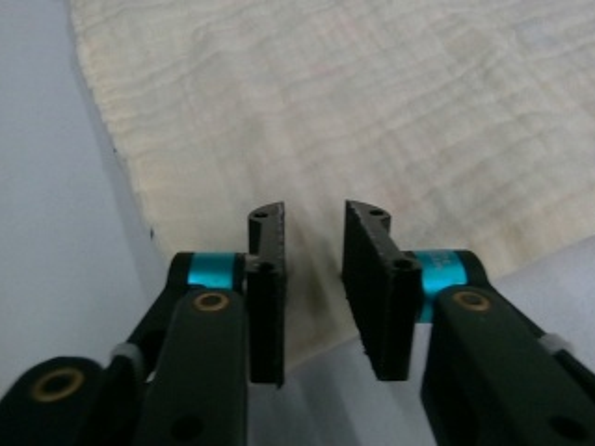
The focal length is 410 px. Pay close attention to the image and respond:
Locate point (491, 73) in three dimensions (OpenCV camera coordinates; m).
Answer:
(0.066, -0.051, 0.142)

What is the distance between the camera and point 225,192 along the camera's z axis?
4.78 inches

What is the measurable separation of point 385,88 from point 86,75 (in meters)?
0.108

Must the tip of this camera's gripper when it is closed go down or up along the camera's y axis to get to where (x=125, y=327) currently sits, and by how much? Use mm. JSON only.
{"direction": "down", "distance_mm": 21}

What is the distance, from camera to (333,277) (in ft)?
0.311

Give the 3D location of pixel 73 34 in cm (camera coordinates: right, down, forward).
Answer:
(-8.9, -7.5, 15.3)

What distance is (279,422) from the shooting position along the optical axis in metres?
0.094

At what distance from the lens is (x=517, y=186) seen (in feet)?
0.401

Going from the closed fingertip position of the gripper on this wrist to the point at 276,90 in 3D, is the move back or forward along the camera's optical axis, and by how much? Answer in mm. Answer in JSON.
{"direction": "forward", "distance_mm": 26}

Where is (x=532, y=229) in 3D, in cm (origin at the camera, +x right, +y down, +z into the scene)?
(6.5, 0.2, 11.6)

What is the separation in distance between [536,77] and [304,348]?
121 mm

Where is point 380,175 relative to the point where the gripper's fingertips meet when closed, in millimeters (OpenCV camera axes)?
(23, -21, 11)

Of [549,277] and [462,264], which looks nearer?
[462,264]

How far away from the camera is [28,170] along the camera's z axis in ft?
0.413

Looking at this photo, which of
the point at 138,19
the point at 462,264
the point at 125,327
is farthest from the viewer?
the point at 138,19

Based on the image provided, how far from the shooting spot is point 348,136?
0.130m

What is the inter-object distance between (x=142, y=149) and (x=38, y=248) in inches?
1.69

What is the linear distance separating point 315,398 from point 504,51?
0.134m

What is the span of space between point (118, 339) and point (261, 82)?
0.310ft

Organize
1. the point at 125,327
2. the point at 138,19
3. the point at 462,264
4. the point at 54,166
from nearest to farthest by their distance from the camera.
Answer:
the point at 462,264
the point at 125,327
the point at 54,166
the point at 138,19

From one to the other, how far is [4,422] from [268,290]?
41mm

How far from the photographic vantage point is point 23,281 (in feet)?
0.358

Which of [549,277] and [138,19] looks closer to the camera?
[549,277]

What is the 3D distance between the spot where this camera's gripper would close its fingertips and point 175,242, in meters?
0.036

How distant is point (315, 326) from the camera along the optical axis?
0.090 m

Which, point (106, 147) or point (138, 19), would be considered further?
point (138, 19)

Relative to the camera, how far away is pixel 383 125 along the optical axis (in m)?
0.132
